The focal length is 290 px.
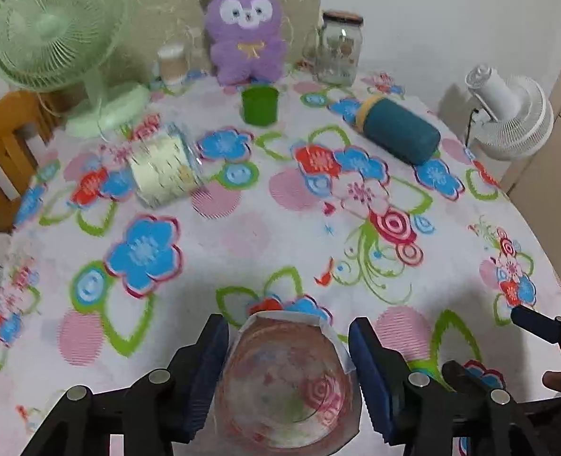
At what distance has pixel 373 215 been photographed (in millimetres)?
306

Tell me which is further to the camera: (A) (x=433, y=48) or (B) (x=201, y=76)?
(A) (x=433, y=48)

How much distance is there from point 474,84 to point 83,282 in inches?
34.52

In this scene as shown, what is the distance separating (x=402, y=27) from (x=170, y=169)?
65.9 cm

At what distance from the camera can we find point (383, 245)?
0.281 meters

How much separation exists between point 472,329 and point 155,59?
26.64 inches

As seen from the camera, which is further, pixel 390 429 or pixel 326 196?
pixel 326 196

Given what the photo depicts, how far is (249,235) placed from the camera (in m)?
0.283

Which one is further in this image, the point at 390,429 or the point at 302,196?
the point at 302,196

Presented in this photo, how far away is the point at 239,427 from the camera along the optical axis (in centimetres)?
8.8

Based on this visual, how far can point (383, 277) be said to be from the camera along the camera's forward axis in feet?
0.847

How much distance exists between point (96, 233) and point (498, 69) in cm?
117.4

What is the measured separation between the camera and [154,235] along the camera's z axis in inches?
11.02

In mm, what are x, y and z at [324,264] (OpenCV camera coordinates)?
(41, 34, 266)

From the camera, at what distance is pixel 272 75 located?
1.599 feet

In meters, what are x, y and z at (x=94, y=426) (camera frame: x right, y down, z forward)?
(-0.052, 0.054, 0.054)

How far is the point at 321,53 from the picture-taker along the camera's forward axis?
457 millimetres

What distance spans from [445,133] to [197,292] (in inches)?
18.32

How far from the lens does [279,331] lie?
0.104 meters

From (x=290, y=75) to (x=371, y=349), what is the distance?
556 millimetres

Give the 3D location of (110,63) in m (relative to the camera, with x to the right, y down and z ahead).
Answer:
(-0.346, -0.341, 0.450)

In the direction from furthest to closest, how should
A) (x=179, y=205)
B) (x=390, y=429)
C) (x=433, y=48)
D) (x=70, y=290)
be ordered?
(x=433, y=48)
(x=179, y=205)
(x=70, y=290)
(x=390, y=429)

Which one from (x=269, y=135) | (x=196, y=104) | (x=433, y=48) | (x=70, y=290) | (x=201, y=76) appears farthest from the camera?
(x=433, y=48)
